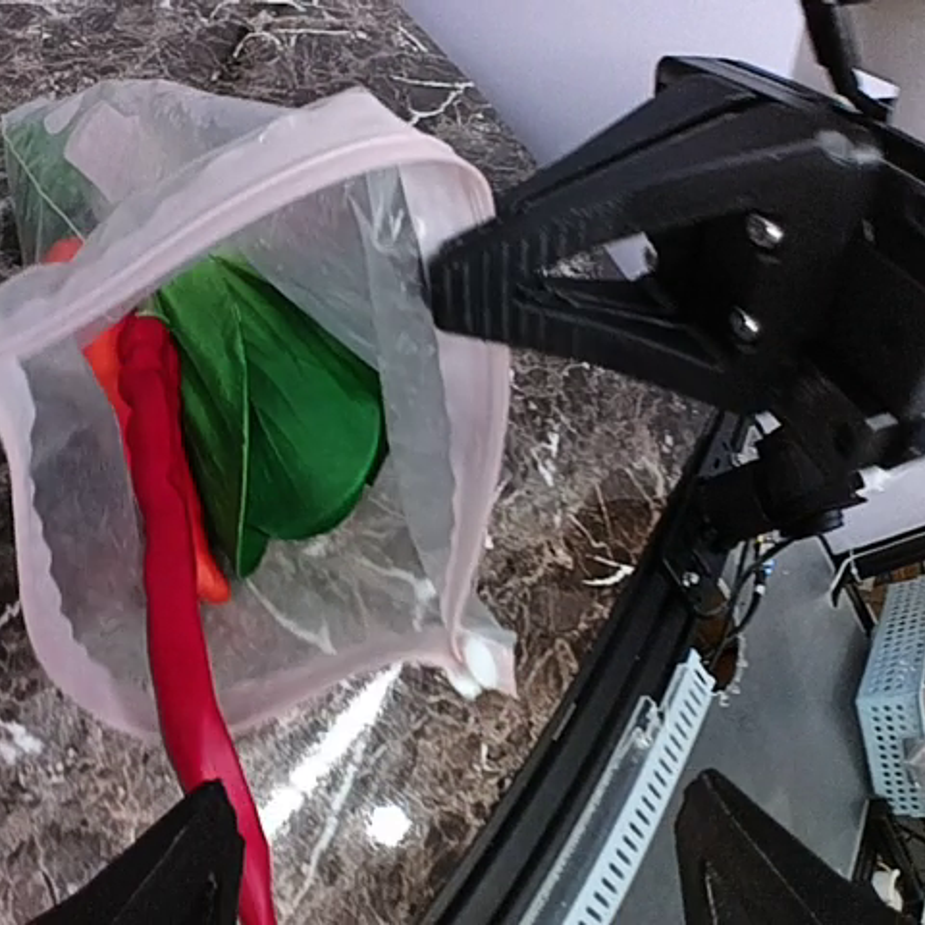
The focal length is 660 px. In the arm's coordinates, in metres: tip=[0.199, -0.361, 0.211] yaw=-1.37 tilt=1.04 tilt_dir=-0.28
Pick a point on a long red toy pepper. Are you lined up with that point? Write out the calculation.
Long red toy pepper: at (199, 742)
Where the gripper would land if lowered straight down: (161, 767)
Gap right in the image ≈ -0.016 m (measured parallel to the ground, though from here the point appears right of the landing spot)
Gap up in the image ≈ 0.011 m
Image right, in the arm's axes = (cos(yaw), sin(yaw)) = (cos(-1.37), sin(-1.37)) = (0.199, -0.980)
Image up, in the arm's axes = (-sin(yaw), cos(yaw)) = (0.980, 0.199)
Move = gap right × image right + gap up × image up = -0.016 × (0.199, -0.980) + 0.011 × (0.980, 0.199) = (0.008, 0.018) m
Goal = tip + move = (0.199, -0.361) + (0.008, 0.018) = (0.207, -0.343) m
Length of the move = √(0.008² + 0.018²) = 0.01970 m
Lined up (within 0.02 m)? 0.01970 < 0.02, so yes
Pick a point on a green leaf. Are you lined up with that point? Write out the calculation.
Green leaf: at (284, 424)
Where the gripper would land if lowered straight down: (161, 767)
Gap right in the image ≈ 0.012 m
Gap up in the image ≈ 0.126 m
Image right, in the arm's axes = (cos(yaw), sin(yaw)) = (cos(-1.37), sin(-1.37)) = (0.199, -0.980)
Image up, in the arm's axes = (-sin(yaw), cos(yaw)) = (0.980, 0.199)
Move = gap right × image right + gap up × image up = 0.012 × (0.199, -0.980) + 0.126 × (0.980, 0.199) = (0.126, 0.013) m
Goal = tip + move = (0.199, -0.361) + (0.126, 0.013) = (0.325, -0.348) m
Length of the move = √(0.126² + 0.013²) = 0.127 m
Lined up (within 0.02 m)? 0.127 ≥ 0.02, so no
